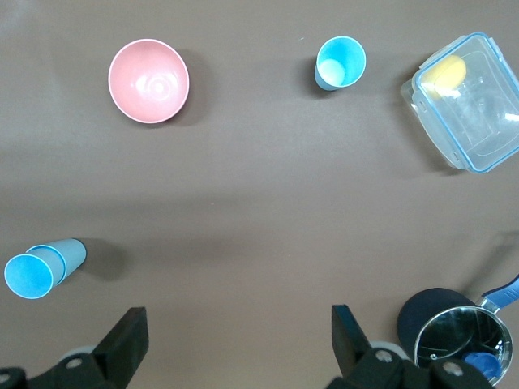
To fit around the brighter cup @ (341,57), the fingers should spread 8.4cm.
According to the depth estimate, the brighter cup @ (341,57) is 54.6cm from the camera.
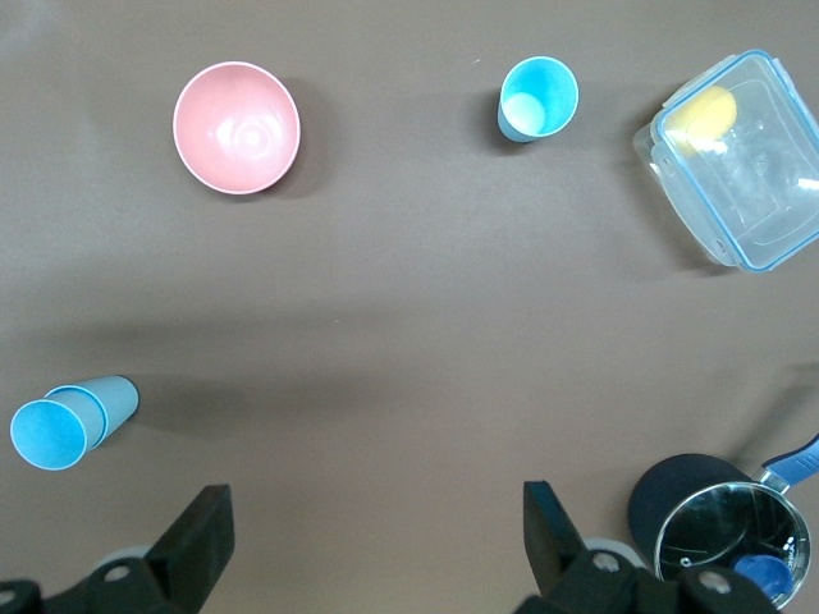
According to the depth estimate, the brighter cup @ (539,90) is 54.8cm from the camera.
